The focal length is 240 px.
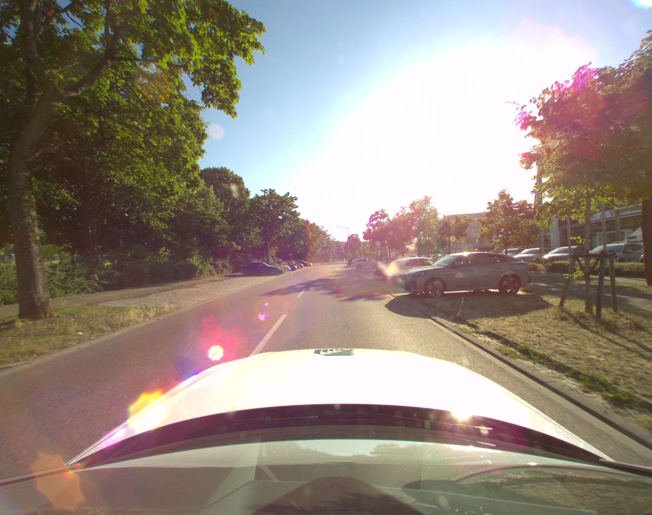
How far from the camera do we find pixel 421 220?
29.4m

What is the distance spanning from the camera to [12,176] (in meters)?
6.32

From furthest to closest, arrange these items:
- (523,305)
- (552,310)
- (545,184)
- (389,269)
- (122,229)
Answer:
(122,229) → (389,269) → (523,305) → (552,310) → (545,184)

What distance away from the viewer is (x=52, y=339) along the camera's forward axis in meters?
5.21

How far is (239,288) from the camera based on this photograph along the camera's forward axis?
15158mm

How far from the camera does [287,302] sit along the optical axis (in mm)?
8547

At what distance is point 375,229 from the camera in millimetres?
25689

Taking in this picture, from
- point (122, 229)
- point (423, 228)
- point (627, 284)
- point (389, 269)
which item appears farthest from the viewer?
point (423, 228)

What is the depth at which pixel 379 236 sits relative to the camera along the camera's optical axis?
967 inches

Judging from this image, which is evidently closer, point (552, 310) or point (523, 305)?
point (552, 310)

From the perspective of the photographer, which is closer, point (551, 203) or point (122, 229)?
point (551, 203)

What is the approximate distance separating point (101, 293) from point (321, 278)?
12.8 m

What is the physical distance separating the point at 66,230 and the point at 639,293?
37162mm

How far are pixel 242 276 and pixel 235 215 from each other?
11052 mm

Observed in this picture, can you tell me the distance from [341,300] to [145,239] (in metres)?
26.6

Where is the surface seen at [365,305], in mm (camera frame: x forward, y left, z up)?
(7803, -1102, -1571)

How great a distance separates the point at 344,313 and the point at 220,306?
15.2 ft

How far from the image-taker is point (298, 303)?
827 centimetres

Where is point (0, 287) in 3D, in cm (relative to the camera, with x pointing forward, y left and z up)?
(907, 1228, -115)

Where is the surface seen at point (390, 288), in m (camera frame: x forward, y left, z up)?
(11.98, -2.92, -1.57)

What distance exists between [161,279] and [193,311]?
12352mm

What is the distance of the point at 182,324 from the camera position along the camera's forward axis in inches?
251

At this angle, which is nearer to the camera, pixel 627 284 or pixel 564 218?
pixel 564 218
